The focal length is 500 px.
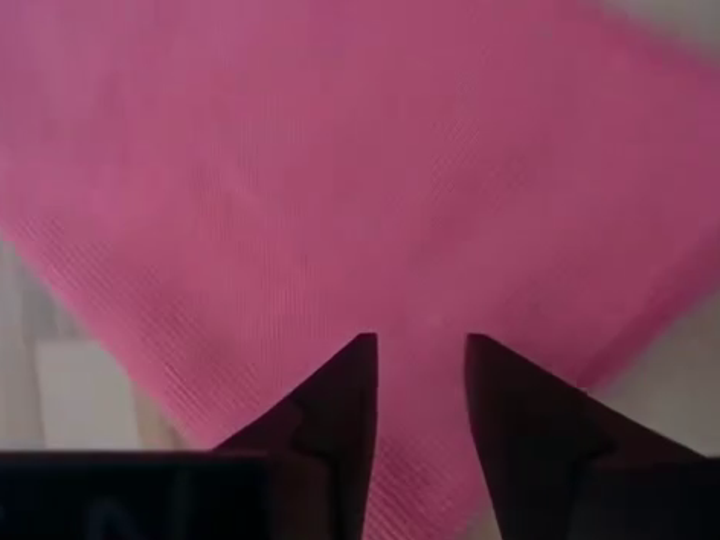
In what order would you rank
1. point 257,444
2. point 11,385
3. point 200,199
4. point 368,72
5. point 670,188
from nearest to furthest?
point 257,444 → point 670,188 → point 368,72 → point 200,199 → point 11,385

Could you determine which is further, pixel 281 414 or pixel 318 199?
pixel 318 199

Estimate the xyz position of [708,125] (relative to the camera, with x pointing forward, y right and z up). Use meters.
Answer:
(0.107, 0.079, 0.033)

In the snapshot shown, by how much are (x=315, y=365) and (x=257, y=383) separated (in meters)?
0.02

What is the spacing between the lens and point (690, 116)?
108 mm

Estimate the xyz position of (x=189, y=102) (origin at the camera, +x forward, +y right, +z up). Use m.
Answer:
(0.152, -0.051, 0.051)

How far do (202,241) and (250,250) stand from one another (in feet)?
0.06

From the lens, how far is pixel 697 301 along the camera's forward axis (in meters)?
0.11

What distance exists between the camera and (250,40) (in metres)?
0.14

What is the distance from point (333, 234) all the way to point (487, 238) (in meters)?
0.04

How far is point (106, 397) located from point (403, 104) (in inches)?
5.41

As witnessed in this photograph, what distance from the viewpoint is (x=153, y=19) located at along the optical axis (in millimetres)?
154

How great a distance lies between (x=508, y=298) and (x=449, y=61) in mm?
63

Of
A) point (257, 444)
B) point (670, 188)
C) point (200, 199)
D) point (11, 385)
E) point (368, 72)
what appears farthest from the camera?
point (11, 385)

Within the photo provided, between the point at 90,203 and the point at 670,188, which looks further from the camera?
the point at 90,203

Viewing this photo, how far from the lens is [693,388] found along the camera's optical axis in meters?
0.11

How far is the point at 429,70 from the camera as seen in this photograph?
0.13m

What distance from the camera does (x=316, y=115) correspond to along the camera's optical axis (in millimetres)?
139

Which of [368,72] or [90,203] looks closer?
[368,72]

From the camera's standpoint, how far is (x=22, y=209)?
0.18 meters

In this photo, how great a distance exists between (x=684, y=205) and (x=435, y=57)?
7.0 centimetres

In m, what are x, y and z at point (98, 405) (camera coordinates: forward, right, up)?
(0.173, -0.090, -0.046)

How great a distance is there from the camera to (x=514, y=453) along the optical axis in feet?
0.24
